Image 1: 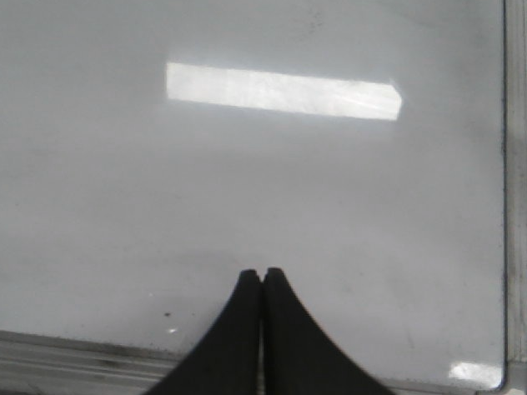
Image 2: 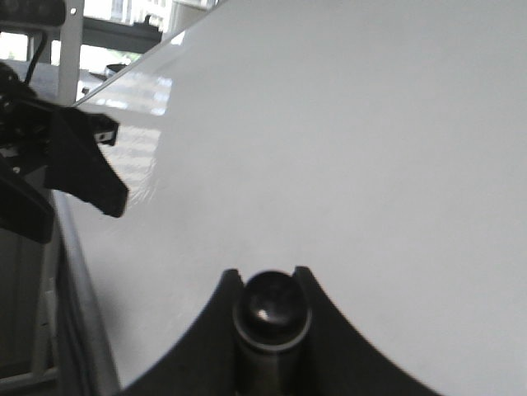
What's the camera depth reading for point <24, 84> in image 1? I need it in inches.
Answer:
Approximately 7.4 inches.
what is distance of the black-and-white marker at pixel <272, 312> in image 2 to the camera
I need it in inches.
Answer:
Approximately 3.2 inches.
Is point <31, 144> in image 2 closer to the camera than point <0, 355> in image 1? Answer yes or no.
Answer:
No.
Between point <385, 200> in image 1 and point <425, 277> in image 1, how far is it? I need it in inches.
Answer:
Approximately 1.6 inches.
